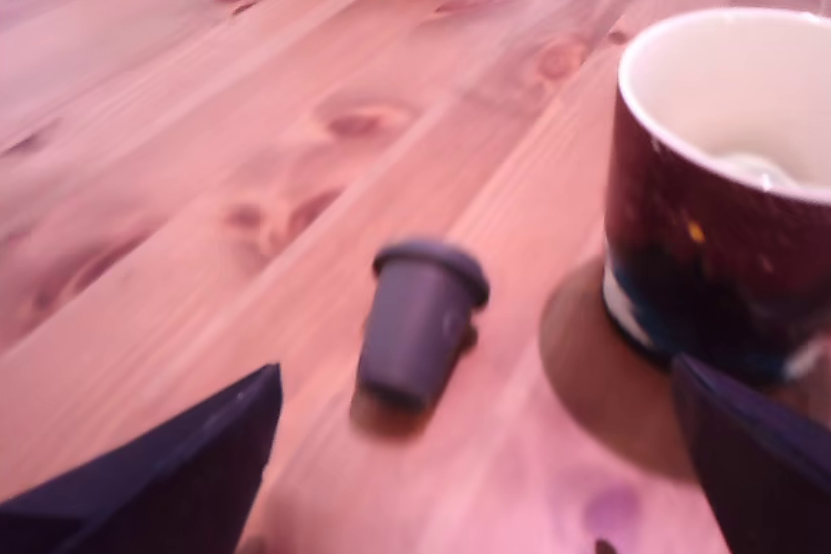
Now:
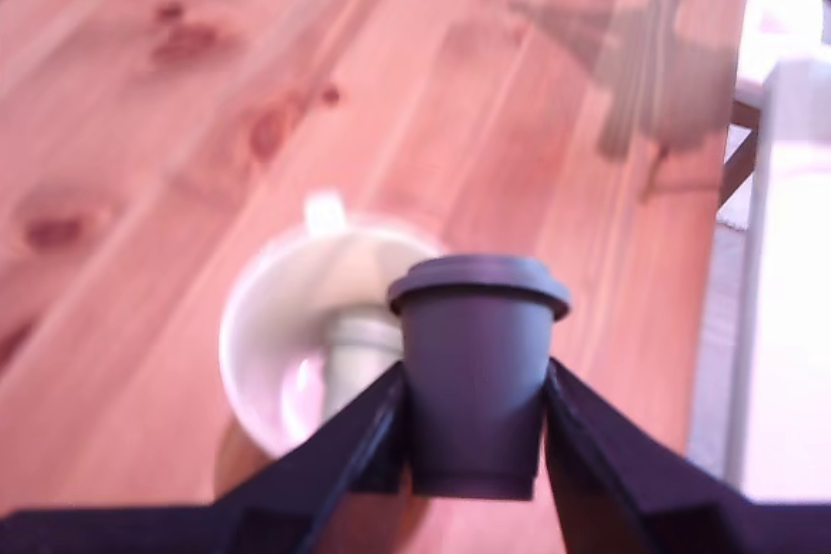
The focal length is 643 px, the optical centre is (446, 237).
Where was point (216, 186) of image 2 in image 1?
[509, 99]
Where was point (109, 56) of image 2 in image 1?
[399, 9]
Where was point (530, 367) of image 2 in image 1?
moved
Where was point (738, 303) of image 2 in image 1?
out of view
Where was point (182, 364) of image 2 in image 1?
[490, 238]
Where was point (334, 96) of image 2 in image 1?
[621, 36]
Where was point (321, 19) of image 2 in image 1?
out of view
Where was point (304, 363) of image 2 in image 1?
hidden
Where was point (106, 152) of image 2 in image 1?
[400, 71]
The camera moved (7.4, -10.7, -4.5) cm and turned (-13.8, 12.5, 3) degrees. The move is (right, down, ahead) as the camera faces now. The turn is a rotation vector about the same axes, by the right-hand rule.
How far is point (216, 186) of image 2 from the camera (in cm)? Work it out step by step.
Match in image 1: (509, 99)
Lens distortion: small
Without the rotation = (509, 99) rotated by (13.8, -12.5, -3) degrees = (354, -76)
Shift in y = -76 − 186 = -262 px
Pixels from centre = -76 − 237 = -313 px
Depth = (focal length × move down − pixels from centre × move ahead) / shift = (643 × (-10.7) − (-313) × (-4.5)) / (-262) = (-6880.1 − 1408.5) / (-262) = -8288.6 / (-262) = 31.6 cm
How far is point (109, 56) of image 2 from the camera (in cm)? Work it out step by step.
Match in image 1: (399, 9)
Lens distortion: small
Without the rotation = (399, 9) rotated by (13.8, -12.5, -3) degrees = (218, -195)
Shift in y = -195 − 56 = -251 px
Pixels from centre = -195 − 237 = -432 px
Depth = (focal length × move down − pixels from centre × move ahead) / shift = (643 × (-10.7) − (-432) × (-4.5)) / (-251) = (-6880.1 − 1944) / (-251) = -8824.1 / (-251) = 35.2 cm
